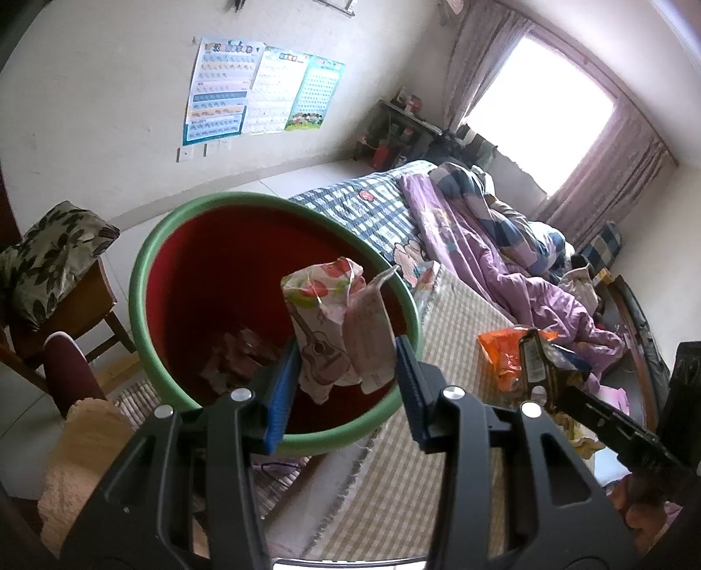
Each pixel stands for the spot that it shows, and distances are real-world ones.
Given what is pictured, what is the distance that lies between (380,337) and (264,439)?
0.062m

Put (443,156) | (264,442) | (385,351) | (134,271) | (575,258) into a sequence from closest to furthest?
(264,442) < (385,351) < (134,271) < (575,258) < (443,156)

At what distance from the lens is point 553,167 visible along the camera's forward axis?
2.010 m

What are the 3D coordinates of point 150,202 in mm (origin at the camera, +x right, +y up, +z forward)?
(-1095, 401, 1147)

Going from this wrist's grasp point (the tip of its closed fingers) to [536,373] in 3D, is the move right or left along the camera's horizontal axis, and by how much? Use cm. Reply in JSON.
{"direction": "right", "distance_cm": 11.9}

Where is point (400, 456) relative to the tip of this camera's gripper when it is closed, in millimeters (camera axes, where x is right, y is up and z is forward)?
(47, -129, 71)

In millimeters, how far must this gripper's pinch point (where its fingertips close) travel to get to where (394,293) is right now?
142

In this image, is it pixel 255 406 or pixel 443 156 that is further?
pixel 443 156

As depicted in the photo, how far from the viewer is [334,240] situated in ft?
0.978

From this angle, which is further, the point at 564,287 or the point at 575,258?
the point at 575,258

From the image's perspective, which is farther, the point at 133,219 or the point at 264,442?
the point at 133,219

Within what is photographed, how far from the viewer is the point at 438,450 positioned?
65 mm

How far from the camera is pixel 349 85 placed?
1.785 m

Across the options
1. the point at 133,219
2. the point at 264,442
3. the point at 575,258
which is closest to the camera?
the point at 264,442

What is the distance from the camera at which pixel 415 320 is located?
0.758 feet

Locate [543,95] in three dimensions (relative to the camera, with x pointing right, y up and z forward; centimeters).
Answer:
(194.3, 179.4, 169.0)

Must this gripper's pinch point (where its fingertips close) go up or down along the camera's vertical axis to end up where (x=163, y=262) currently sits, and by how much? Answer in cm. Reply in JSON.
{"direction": "up", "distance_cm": 4.5}

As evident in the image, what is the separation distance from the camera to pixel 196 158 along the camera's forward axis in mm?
1243

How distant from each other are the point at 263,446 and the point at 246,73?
158.7cm

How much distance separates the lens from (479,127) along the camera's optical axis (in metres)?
2.254

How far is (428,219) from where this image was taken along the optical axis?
4.107 feet

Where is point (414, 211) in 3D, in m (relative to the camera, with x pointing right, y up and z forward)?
(0.324, 0.318, 1.286)

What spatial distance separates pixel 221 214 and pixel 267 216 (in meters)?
0.052

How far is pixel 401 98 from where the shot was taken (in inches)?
96.36

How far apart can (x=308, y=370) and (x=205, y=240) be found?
0.193 meters

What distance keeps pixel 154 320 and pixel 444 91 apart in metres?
3.076

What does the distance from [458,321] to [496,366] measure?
0.088 metres
